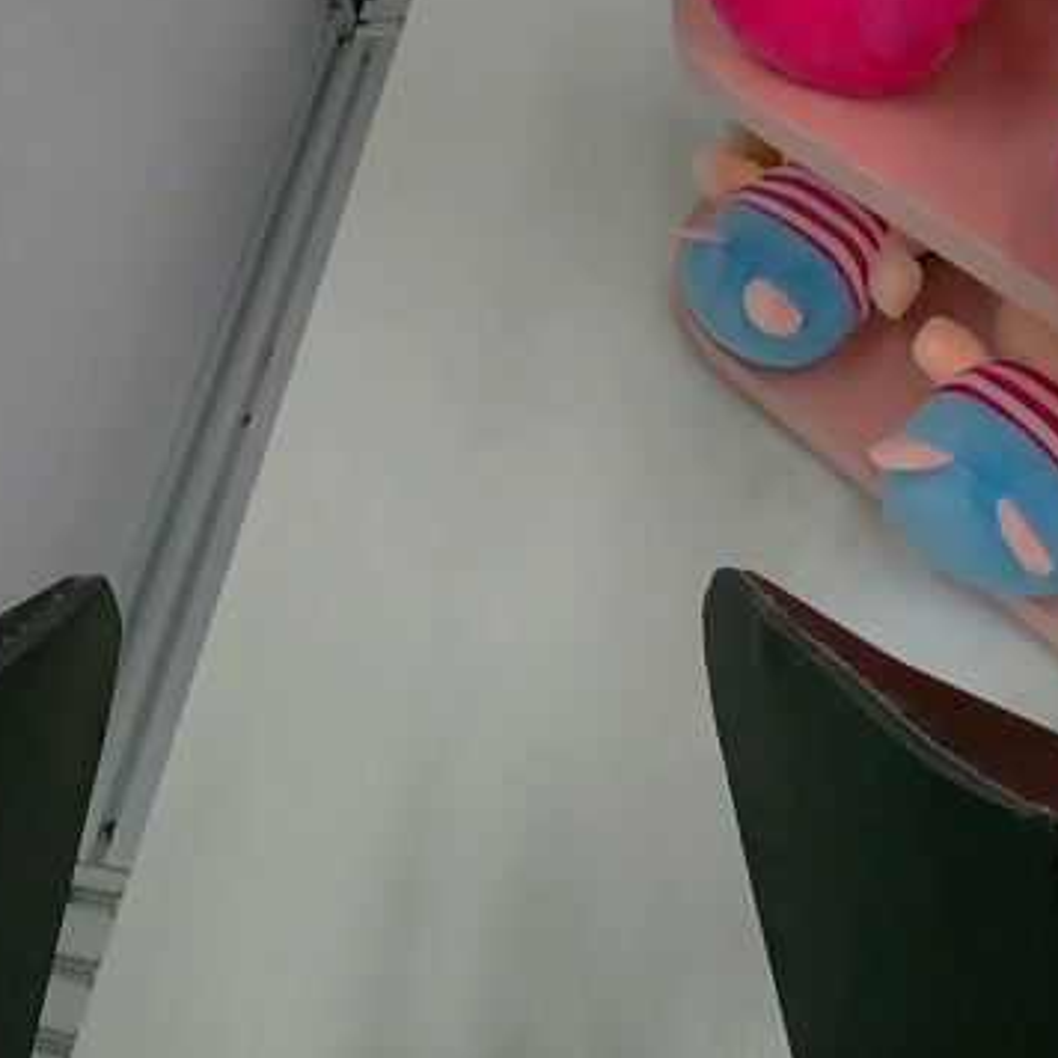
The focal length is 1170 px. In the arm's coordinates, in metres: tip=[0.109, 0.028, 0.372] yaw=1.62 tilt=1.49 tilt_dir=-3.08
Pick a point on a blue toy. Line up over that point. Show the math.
Blue toy: pixel (789, 265)
Going straight down, the gripper lands at: (591, 1046)
Offset right in the image ≈ 0.117 m
Offset up in the image ≈ 0.291 m
Image right, in the arm's axes = (cos(yaw), sin(yaw)) = (cos(1.62), sin(1.62)) = (-0.049, 0.999)
Image up, in the arm's axes = (-sin(yaw), cos(yaw)) = (-0.999, -0.049)
Move = offset right · image right + offset up · image up = 0.117 · (-0.049, 0.999) + 0.291 · (-0.999, -0.049) = (-0.296, 0.103) m
Goal = tip + move = (0.109, 0.028) + (-0.296, 0.103) = (-0.187, 0.131) m
Length of the move = √((-0.296)² + 0.103²) = 0.313 m
Lined up already (within 0.02 m)? 0.313 ≥ 0.02, so no
